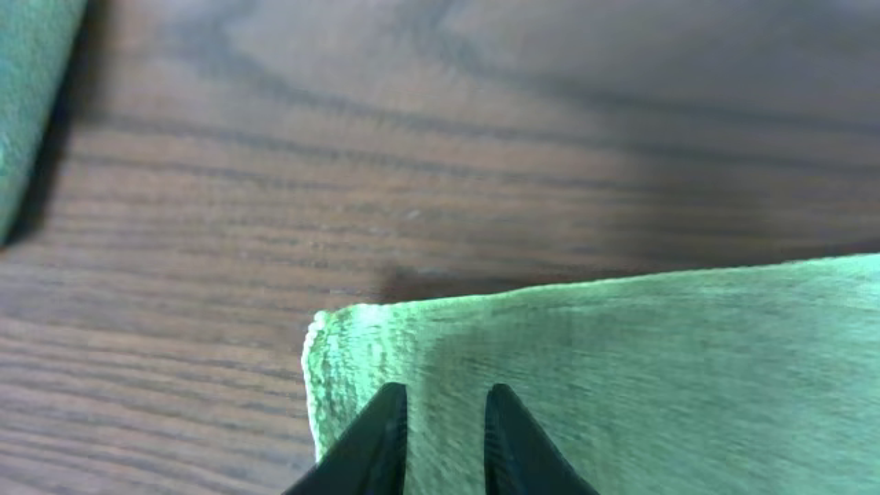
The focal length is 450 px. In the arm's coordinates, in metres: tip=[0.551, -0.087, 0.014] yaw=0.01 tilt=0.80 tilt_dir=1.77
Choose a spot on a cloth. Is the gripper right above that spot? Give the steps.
Cloth: at (619, 371)
Where the gripper would land: (451, 404)
Gap right in the image ≈ 0.040 m
Gap up in the image ≈ 0.008 m
Image right, in the arm's axes = (cos(yaw), sin(yaw)) = (cos(0.01), sin(0.01)) = (1.000, 0.010)
Image up, in the arm's axes = (-sin(yaw), cos(yaw)) = (-0.010, 1.000)
Move = gap right * image right + gap up * image up = 0.040 * (1.000, 0.010) + 0.008 * (-0.010, 1.000) = (0.040, 0.008) m
New position = tip + move = (0.551, -0.087) + (0.040, 0.008) = (0.591, -0.079) m
Length of the move = sqrt(0.040^2 + 0.008^2) = 0.041 m
Lined up (within 0.02 m)? 0.041 >= 0.02, so no
